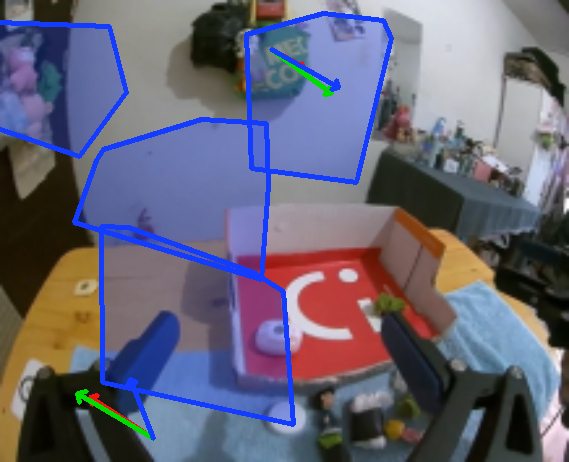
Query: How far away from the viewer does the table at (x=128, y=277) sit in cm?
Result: 34.8
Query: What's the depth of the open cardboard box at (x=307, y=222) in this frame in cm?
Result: 37.1
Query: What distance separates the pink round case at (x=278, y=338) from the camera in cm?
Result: 24.6
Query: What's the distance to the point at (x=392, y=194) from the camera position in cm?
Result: 126.1
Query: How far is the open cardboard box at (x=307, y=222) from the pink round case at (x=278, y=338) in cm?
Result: 18.4
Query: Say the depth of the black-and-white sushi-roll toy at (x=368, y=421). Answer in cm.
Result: 17.2
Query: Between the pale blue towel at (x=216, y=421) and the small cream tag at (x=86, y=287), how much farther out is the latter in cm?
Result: 12.8
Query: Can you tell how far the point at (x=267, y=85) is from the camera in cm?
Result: 94.0
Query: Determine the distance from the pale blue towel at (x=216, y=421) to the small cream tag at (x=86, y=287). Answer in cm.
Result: 31.3
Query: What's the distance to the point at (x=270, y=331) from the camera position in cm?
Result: 25.5
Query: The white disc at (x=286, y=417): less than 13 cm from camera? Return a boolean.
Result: False
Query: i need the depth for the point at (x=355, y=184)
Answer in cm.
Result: 143.5
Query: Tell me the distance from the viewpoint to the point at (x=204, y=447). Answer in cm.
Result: 15.2
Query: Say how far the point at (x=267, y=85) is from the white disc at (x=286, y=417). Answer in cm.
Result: 111.8
